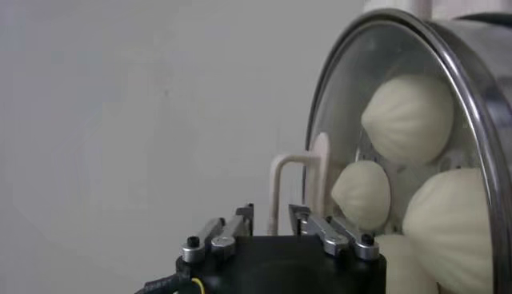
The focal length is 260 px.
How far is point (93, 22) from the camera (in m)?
0.490
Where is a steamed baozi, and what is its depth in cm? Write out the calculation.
Position in the image: (360, 193)
Edges: (346, 167), (384, 221)
Apparent size = sqrt((384 - 346)^2 + (221 - 167)^2) = 66 px
Real size ≈ 6.9 cm
Depth = focal length * real size / apparent size = 260 * 6.9 / 66 = 27.2 cm
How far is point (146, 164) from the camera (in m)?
0.507
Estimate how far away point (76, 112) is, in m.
0.497
